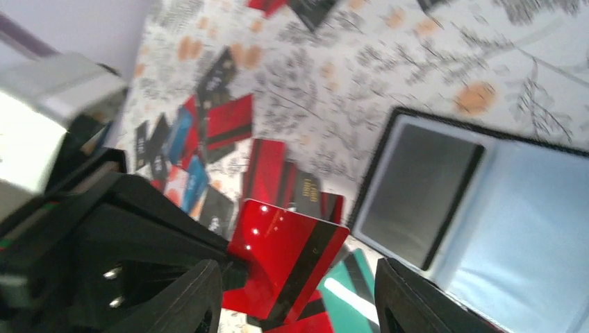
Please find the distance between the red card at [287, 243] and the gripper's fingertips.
Around 5.6 centimetres
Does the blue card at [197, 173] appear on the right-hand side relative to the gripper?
No
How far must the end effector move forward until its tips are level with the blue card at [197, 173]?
Around 28.1 centimetres
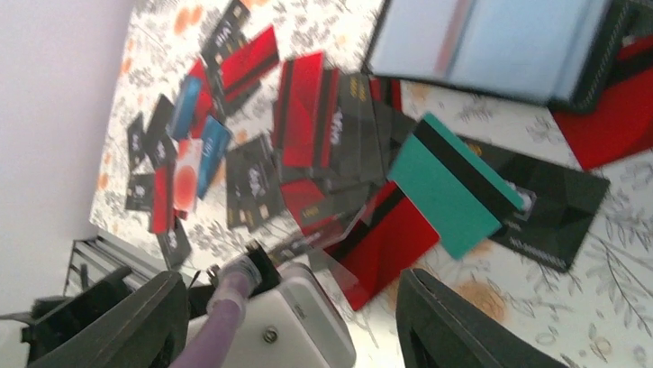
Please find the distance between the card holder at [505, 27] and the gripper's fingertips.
Around 21.3 centimetres
